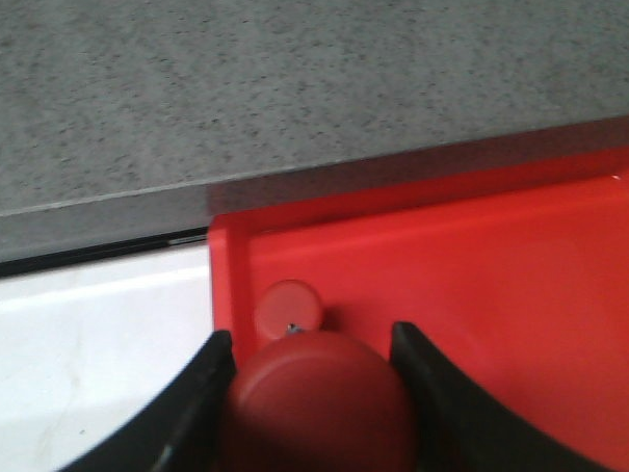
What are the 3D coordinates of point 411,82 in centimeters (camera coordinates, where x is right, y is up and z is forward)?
(6.1, 9.7, 32.5)

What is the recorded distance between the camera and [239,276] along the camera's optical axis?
1.165ft

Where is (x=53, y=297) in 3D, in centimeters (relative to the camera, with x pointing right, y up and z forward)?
(-19.1, -4.5, 37.7)

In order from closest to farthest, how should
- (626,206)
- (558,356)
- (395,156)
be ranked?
(395,156) → (558,356) → (626,206)

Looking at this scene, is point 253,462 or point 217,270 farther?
point 217,270

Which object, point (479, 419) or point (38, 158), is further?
point (38, 158)

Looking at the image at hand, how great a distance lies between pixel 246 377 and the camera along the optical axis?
0.09 meters

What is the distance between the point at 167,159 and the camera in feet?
1.01

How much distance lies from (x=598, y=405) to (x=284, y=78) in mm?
282

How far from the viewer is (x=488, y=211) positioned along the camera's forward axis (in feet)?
1.25

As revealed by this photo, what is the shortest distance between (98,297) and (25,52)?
17.9cm

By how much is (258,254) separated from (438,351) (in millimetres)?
288

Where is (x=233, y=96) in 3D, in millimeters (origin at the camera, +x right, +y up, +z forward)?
(-52, 90, 326)

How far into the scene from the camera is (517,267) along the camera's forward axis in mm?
361

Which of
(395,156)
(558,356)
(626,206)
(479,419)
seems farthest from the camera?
(626,206)

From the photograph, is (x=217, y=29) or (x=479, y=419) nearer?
(x=479, y=419)

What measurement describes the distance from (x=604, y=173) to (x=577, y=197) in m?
0.03

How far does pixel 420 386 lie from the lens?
0.09 metres

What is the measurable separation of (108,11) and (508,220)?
1.071 ft

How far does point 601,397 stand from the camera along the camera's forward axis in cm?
32.2

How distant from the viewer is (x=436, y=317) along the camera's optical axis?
1.139 ft

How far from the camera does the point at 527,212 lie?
379mm
